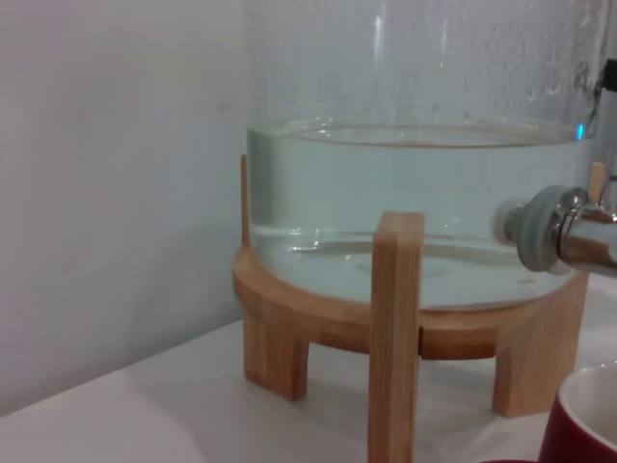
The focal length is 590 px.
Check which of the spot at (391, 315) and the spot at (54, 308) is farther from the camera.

the spot at (54, 308)

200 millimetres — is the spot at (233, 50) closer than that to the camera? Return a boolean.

false

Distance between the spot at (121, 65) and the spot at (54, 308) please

150 millimetres

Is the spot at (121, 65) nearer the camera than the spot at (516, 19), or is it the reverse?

the spot at (516, 19)

